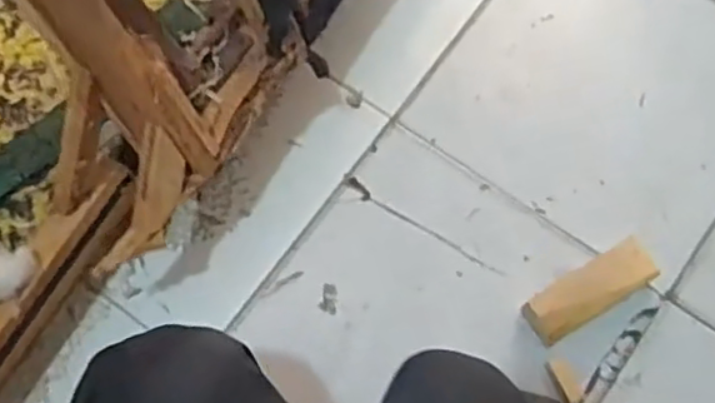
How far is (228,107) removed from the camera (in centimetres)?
80.1

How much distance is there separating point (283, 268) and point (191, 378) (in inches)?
15.84

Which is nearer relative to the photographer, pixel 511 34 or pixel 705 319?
pixel 705 319

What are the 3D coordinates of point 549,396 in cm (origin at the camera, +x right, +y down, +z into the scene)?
(21.8, 22.3, 91.5)

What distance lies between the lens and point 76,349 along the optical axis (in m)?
0.907

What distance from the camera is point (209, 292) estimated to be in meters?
0.943

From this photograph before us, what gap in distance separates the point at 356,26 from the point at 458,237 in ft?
1.047

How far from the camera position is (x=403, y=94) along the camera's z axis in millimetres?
1052

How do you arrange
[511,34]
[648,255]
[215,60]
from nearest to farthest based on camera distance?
1. [215,60]
2. [648,255]
3. [511,34]

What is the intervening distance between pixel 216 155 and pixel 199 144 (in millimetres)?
22

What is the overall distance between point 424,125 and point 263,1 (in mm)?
336

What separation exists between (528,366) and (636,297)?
151 mm

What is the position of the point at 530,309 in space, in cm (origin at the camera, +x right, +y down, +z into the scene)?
(19.4, 12.3, 91.3)

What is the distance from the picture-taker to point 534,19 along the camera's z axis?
42.33 inches

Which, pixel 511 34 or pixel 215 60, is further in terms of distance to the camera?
pixel 511 34

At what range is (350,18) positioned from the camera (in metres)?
1.090

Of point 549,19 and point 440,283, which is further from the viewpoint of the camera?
point 549,19

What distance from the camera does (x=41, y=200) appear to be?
80.9 centimetres

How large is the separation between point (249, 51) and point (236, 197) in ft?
0.714

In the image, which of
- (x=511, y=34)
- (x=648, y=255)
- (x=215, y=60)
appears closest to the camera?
(x=215, y=60)

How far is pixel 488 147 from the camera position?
1021 mm

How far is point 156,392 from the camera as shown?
54.7 centimetres

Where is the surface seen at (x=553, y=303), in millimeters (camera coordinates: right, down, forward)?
(219, 116, 912)
